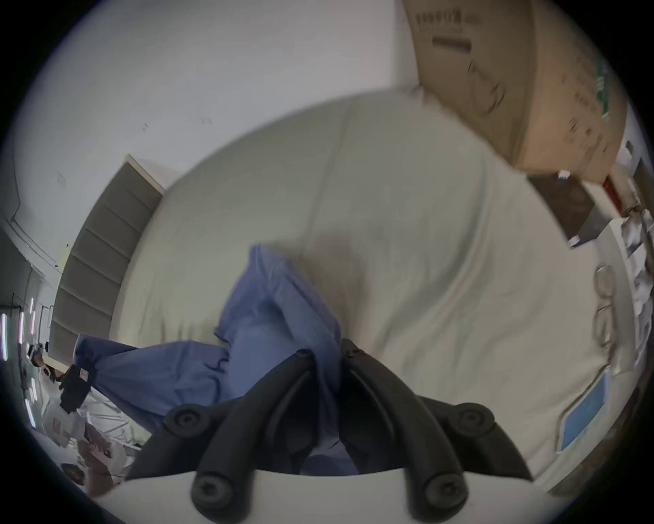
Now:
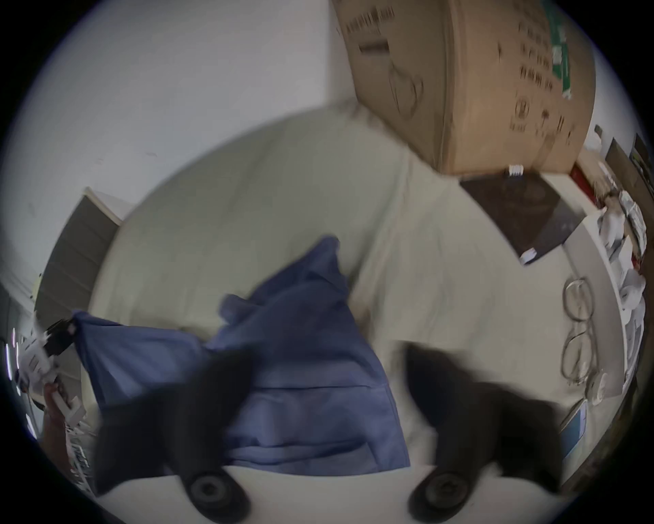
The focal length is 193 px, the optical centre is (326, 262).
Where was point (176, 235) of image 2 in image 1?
[265, 191]
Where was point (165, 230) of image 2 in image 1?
[243, 188]
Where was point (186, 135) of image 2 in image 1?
[246, 105]
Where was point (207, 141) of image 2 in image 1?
[269, 112]
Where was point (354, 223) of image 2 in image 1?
[463, 194]
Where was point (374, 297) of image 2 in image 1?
[489, 249]
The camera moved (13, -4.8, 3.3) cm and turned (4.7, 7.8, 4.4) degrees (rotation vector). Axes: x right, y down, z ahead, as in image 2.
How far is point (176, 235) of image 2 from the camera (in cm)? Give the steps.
Match in image 1: (265, 191)
Lens distortion: too large to triangulate
Depth ≈ 32.8 cm
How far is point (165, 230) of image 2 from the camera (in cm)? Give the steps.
Match in image 1: (243, 188)
Lens distortion: too large to triangulate
Depth ≈ 36.0 cm
